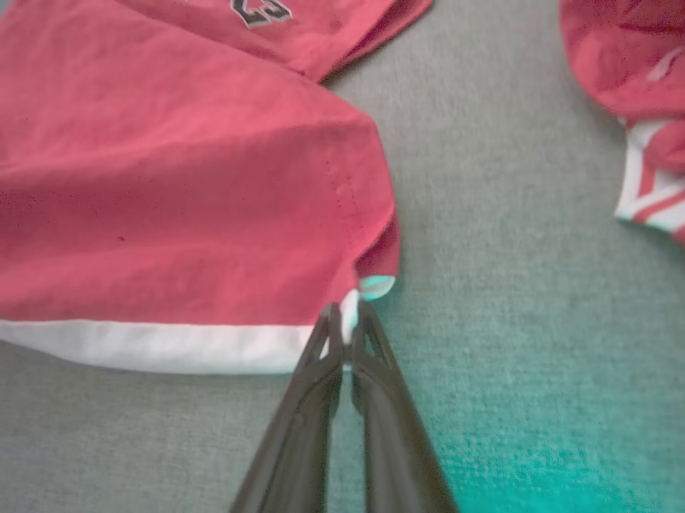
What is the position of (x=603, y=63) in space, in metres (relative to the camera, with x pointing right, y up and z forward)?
(0.087, 0.064, 0.118)

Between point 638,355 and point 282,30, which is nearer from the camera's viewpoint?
point 638,355

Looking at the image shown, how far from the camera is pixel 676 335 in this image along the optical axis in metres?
0.084

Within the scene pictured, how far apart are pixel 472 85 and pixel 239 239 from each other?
11.4cm

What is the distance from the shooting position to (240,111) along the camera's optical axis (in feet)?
0.370

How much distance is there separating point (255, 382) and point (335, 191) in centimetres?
6.5

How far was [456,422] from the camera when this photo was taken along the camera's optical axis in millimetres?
88

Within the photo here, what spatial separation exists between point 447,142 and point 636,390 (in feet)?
0.323

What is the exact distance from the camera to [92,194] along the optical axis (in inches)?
4.35

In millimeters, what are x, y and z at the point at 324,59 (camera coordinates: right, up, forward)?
(-9, 93, 173)

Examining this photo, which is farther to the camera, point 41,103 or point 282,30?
point 282,30

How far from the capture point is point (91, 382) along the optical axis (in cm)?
12.5

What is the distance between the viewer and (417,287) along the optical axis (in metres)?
0.108

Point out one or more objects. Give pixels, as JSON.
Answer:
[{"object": "white band", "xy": [128, 346]}]

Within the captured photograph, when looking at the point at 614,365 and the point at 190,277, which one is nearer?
the point at 614,365

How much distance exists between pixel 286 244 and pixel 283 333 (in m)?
0.028

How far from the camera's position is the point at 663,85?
104 millimetres

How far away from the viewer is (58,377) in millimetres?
131
